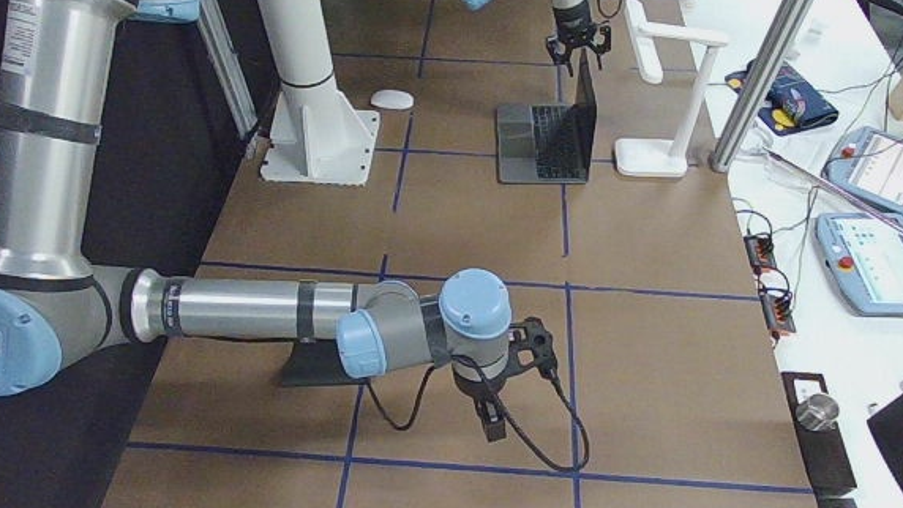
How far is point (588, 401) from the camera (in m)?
1.09
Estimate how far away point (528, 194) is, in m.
1.40
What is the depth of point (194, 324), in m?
0.73
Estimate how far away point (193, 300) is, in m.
0.73
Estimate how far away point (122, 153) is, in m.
1.10
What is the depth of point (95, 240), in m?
1.04
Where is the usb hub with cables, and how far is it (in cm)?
(760, 245), 139.3 cm
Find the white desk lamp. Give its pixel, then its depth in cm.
(668, 156), 144.2 cm
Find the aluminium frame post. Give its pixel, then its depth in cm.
(766, 79), 122.4 cm
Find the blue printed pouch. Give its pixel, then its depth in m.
(791, 101), 1.719 m
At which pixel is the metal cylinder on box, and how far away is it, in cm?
(818, 412), 108.2 cm
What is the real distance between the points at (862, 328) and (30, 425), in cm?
162.8
